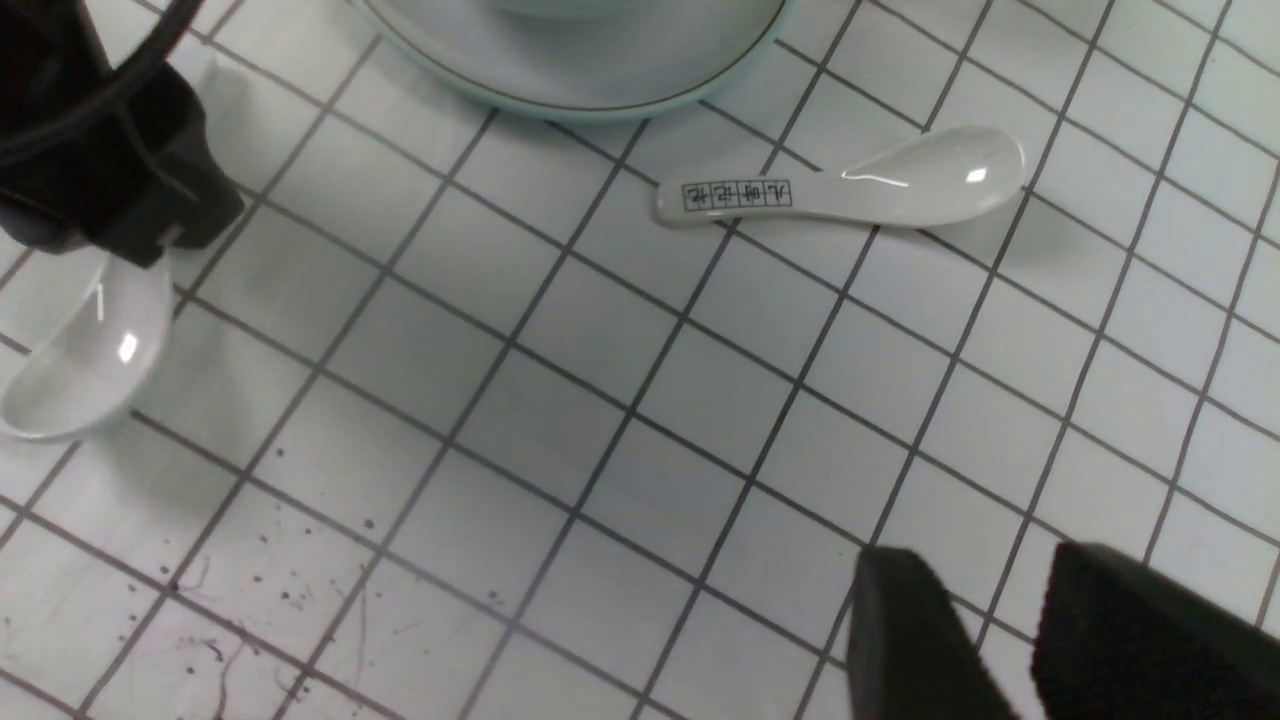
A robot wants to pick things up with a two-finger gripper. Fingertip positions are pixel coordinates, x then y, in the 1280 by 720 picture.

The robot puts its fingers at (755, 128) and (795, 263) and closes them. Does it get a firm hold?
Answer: No

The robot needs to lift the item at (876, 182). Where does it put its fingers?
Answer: [[915, 111], [963, 262]]

